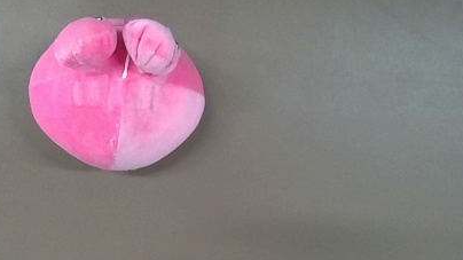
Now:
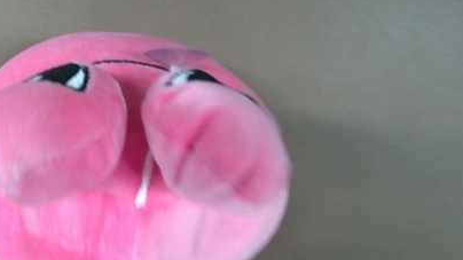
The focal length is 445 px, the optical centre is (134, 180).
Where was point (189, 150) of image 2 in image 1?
[139, 40]
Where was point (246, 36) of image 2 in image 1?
[183, 28]
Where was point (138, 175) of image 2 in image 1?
[122, 66]
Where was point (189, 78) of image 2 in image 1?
[143, 19]
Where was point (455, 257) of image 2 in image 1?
[320, 153]
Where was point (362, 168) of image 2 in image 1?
[256, 100]
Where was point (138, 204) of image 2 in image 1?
[123, 77]
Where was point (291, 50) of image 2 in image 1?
[208, 35]
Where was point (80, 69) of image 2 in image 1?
[98, 18]
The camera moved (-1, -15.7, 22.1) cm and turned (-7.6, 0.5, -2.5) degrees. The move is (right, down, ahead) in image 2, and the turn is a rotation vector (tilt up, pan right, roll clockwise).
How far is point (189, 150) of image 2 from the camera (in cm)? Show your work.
Match in image 1: (139, 40)
Lens distortion: small
Corrected for the turn = (139, 40) rotated by (7.6, -0.5, 2.5) degrees = (143, -28)
Disparity in y = -28 − 150 = -178 px
Pixels from centre = -28 − 180 = -208 px
Depth = (focal length × move down − pixels from centre × move ahead) / disparity = (445 × (-15.7) − (-208) × 22.1) / (-178) = (-6986.5 − (-4596.8)) / (-178) = -2389.7 / (-178) = 13.4 cm
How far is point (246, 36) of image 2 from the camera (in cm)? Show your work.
Match in image 1: (183, 28)
Lens distortion: small
Corrected for the turn = (183, 28) rotated by (7.6, -0.5, 2.5) degrees = (190, -39)
Disparity in y = -39 − 36 = -75 px
Pixels from centre = -39 − 180 = -219 px
Depth = (focal length × move down − pixels from centre × move ahead) / disparity = (445 × (-15.7) − (-219) × 22.1) / (-75) = (-6986.5 − (-4839.9)) / (-75) = -2146.6 / (-75) = 28.6 cm
